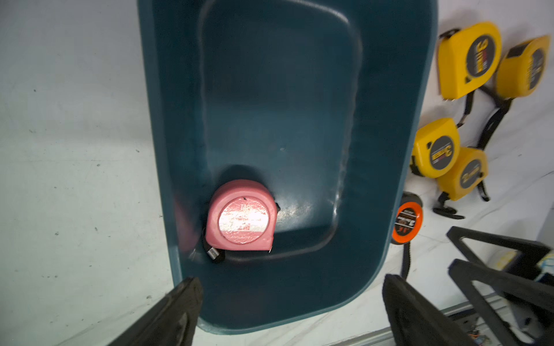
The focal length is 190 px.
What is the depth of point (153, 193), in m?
0.159
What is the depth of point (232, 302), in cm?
15.8
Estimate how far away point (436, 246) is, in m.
0.303
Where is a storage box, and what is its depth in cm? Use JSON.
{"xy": [399, 119], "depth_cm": 14.6}
